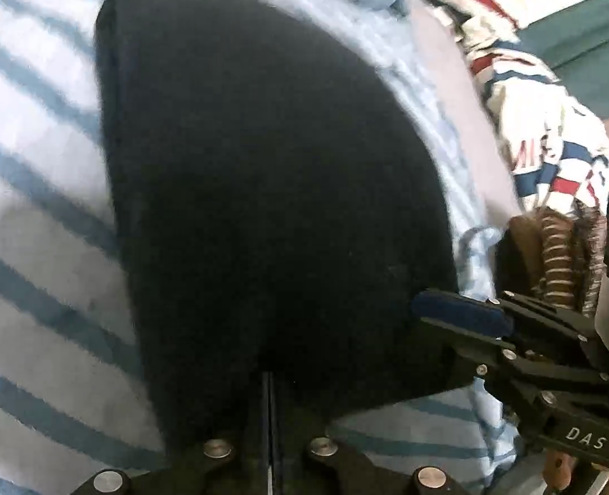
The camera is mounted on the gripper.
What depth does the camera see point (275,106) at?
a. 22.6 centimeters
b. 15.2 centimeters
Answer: b.
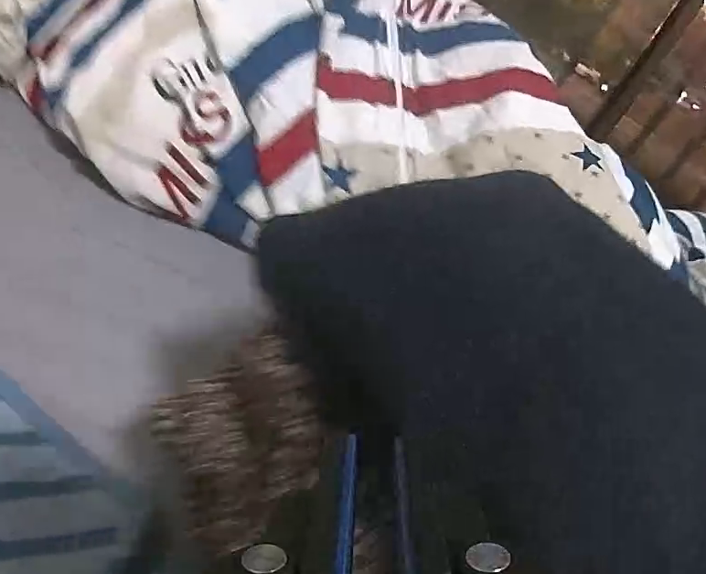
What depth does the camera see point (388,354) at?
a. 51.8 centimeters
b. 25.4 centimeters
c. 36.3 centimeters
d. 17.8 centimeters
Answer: d.
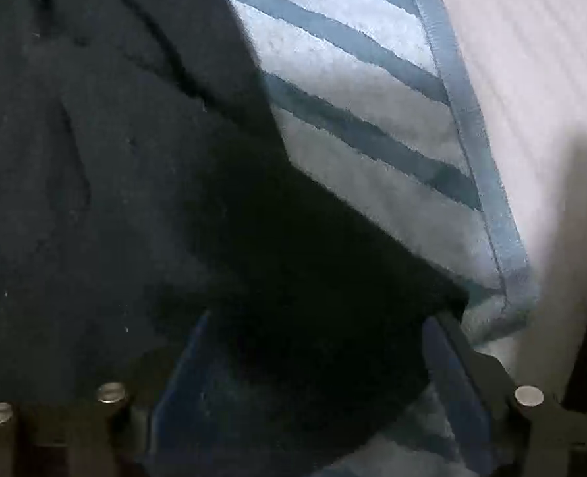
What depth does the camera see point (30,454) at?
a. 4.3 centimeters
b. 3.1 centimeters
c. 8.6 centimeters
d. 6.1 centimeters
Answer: d.
